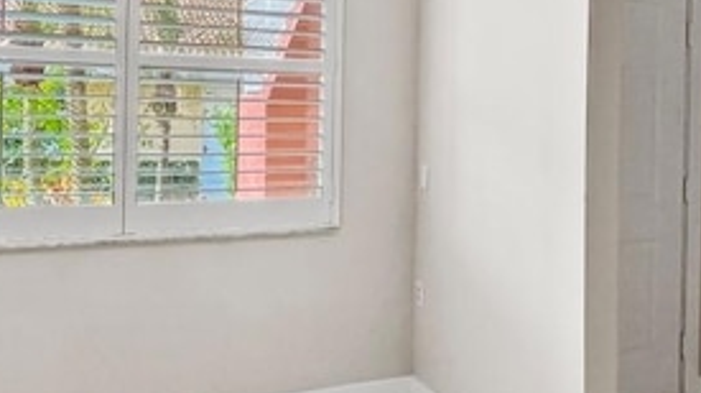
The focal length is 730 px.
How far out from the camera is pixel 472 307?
2.98m

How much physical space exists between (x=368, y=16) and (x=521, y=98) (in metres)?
0.95

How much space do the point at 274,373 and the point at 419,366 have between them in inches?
26.7

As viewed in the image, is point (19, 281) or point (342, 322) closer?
point (19, 281)

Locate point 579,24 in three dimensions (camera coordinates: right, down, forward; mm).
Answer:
(726, -547, 2242)

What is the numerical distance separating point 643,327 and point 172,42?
2.51 metres

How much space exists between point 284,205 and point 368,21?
0.90 meters

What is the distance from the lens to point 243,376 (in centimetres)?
320

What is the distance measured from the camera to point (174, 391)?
122 inches

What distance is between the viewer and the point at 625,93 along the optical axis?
3.30m

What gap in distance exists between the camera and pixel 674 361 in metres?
3.58

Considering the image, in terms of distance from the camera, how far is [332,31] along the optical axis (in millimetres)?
3155

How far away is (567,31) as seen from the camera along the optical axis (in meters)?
2.31

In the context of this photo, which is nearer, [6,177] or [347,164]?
[6,177]

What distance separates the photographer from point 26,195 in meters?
2.78

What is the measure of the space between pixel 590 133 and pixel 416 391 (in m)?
1.68

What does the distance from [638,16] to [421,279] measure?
5.18ft

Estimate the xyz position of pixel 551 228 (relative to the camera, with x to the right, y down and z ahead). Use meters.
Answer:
(0.68, 0.10, 2.45)

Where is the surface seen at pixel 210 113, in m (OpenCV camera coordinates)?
(-0.58, -0.35, 3.02)

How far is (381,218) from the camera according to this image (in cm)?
337

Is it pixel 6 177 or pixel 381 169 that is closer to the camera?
pixel 6 177
